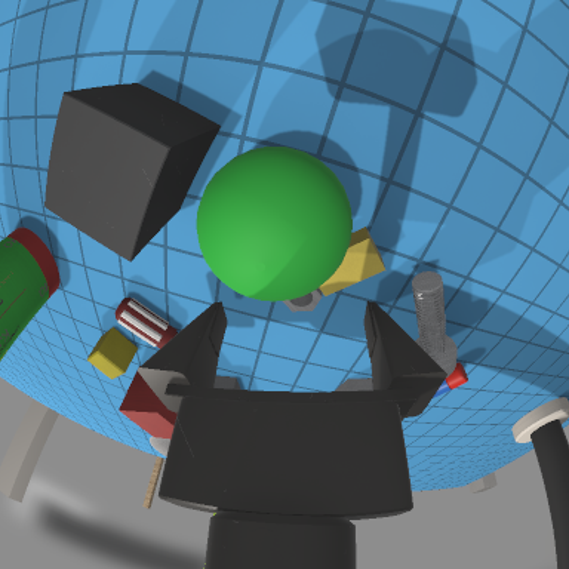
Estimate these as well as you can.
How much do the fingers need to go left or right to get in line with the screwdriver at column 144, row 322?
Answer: 9.6 centimetres to the left
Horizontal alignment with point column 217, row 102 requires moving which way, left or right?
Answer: left
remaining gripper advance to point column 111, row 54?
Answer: roughly 1.8 centimetres
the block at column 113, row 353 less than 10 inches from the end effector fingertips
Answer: yes
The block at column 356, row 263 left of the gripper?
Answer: no
